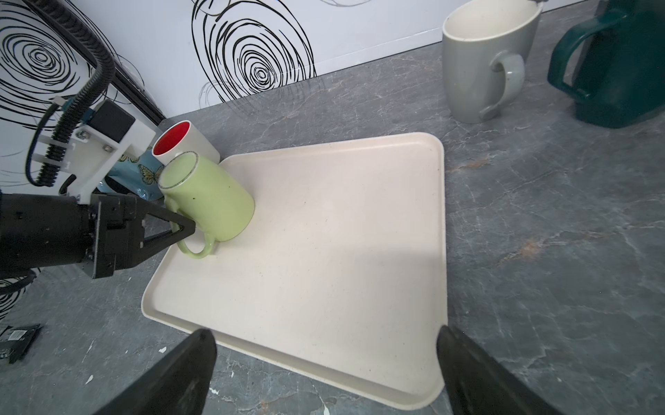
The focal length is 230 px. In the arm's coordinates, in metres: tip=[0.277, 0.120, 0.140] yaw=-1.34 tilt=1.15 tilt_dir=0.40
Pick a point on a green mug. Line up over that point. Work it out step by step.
Green mug: at (204, 195)
Where the gripper would land: (384, 369)
Error right in the image ≈ -0.176 m
Error up in the image ≈ 0.163 m
Image right, in the arm's axes = (cos(yaw), sin(yaw)) = (cos(-1.34), sin(-1.34)) = (0.229, -0.973)
Image up, in the arm's axes = (-sin(yaw), cos(yaw)) = (0.973, 0.229)
Move = error right × image right + error up × image up = -0.176 × (0.229, -0.973) + 0.163 × (0.973, 0.229) = (0.118, 0.209) m
Goal = tip + move = (0.277, 0.120) + (0.118, 0.209) = (0.395, 0.329) m
Distance to move = √(0.118² + 0.209²) = 0.240 m
Already lined up (within 0.02 m)? 0.240 ≥ 0.02, so no
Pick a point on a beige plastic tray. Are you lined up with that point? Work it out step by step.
Beige plastic tray: at (319, 293)
Where the gripper would land: (384, 369)
Error right in the image ≈ -0.059 m
Error up in the image ≈ 0.065 m
Image right, in the arm's axes = (cos(yaw), sin(yaw)) = (cos(-1.34), sin(-1.34)) = (0.229, -0.973)
Image up, in the arm's axes = (-sin(yaw), cos(yaw)) = (0.973, 0.229)
Move = error right × image right + error up × image up = -0.059 × (0.229, -0.973) + 0.065 × (0.973, 0.229) = (0.050, 0.072) m
Goal = tip + move = (0.277, 0.120) + (0.050, 0.072) = (0.327, 0.192) m
Distance to move = √(0.050² + 0.072²) = 0.088 m
Lined up (within 0.02 m)? 0.088 ≥ 0.02, so no
